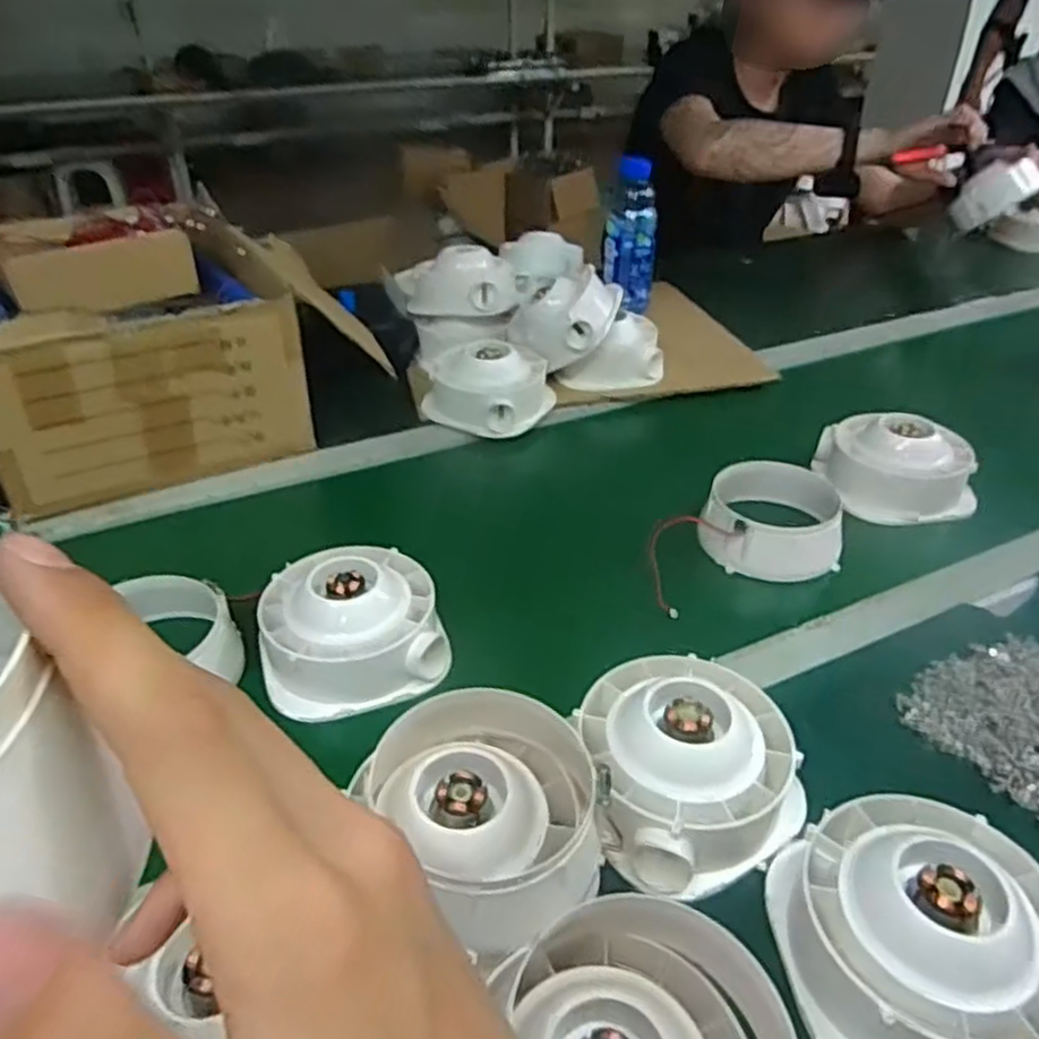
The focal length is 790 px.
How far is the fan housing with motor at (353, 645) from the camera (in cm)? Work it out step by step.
Opposite edges: (257, 639), (449, 639)
True size ≈ 14.6 cm
Apparent size = 449 - 257 = 192 px
Depth = focal length · true size / apparent size = 790 · 14.6 / 192 = 60.1 cm
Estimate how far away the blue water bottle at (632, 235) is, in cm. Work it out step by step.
Opposite edges: (639, 156), (625, 310)
True size ≈ 21.9 cm
Apparent size = √((639 - 625)² + (310 - 156)²) = 155 px
Depth = focal length · true size / apparent size = 790 · 21.9 / 155 = 111.6 cm
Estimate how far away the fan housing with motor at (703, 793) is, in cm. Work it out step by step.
Opposite edges: (689, 655), (689, 901)
True size ≈ 15.1 cm
Apparent size = 901 - 655 = 246 px
Depth = focal length · true size / apparent size = 790 · 15.1 / 246 = 48.5 cm
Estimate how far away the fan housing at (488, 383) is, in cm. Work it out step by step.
Opposite edges: (421, 400), (556, 399)
True size ≈ 15.4 cm
Apparent size = √((556 - 421)² + (400 - 399)²) = 135 px
Depth = focal length · true size / apparent size = 790 · 15.4 / 135 = 90.1 cm
